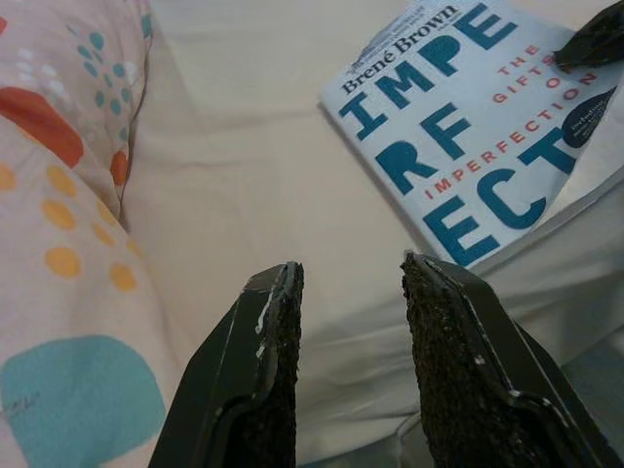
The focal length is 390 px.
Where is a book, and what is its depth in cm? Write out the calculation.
Pixel: (460, 111)
Endpoints: (390, 197), (558, 26)
Span in the image = sqrt((558 - 390)^2 + (197 - 26)^2) = 240 px
Actual span: about 16.2 cm
Distance from the camera = focal length * actual span / span in the image = 390 * 16.2 / 240 = 26.3 cm
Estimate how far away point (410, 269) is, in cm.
10.4
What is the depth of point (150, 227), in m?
0.315
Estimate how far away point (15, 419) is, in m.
0.138
